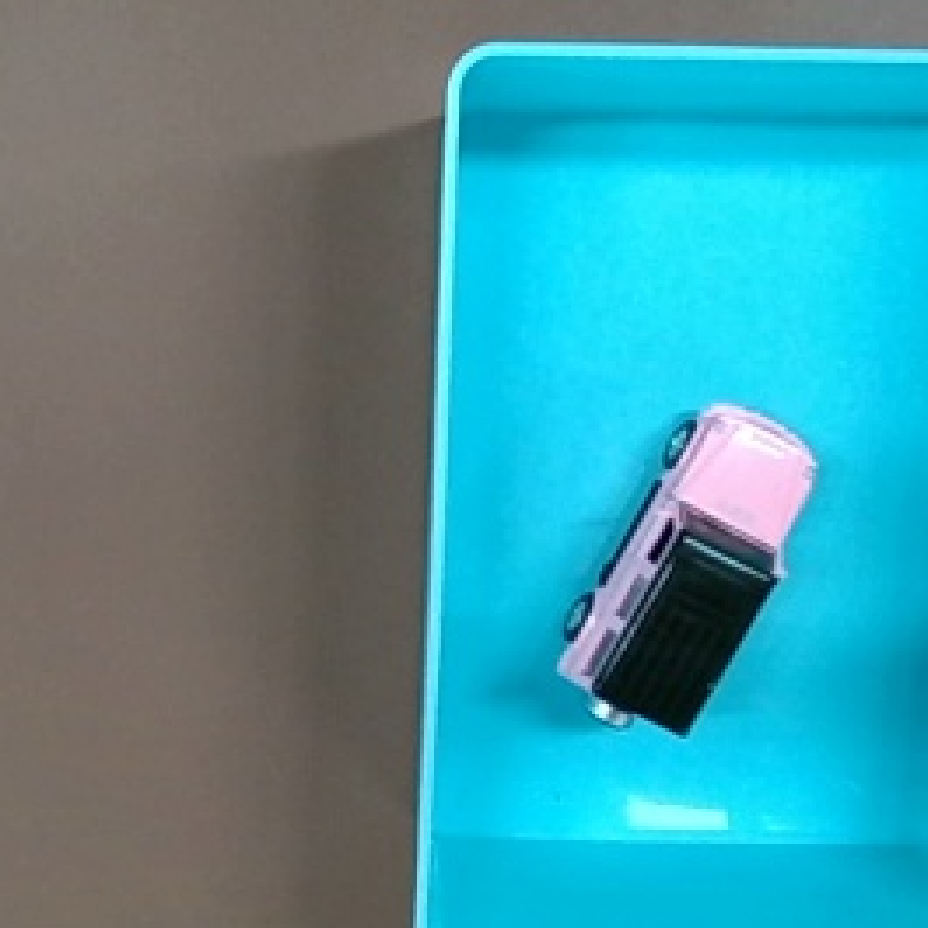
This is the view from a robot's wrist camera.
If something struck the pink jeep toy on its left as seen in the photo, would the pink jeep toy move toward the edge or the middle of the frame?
The edge.

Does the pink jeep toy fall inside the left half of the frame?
No.

